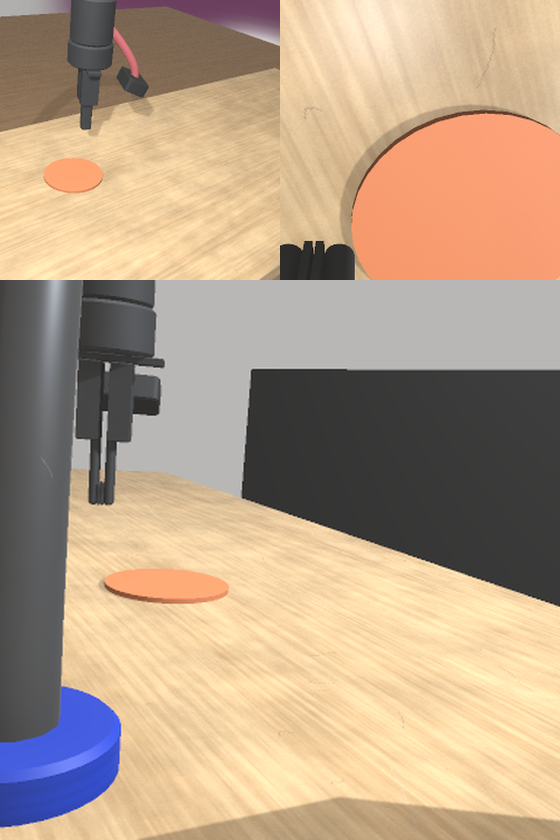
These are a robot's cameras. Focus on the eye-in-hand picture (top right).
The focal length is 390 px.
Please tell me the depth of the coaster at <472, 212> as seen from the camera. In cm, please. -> Roughly 16.6 cm
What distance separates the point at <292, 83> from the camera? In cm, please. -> Roughly 13.6 cm
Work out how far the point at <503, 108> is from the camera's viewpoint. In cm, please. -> Roughly 15.4 cm
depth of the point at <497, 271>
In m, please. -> Roughly 0.181 m
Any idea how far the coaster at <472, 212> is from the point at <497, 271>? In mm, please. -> Roughly 35 mm
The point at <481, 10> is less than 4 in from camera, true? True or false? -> False
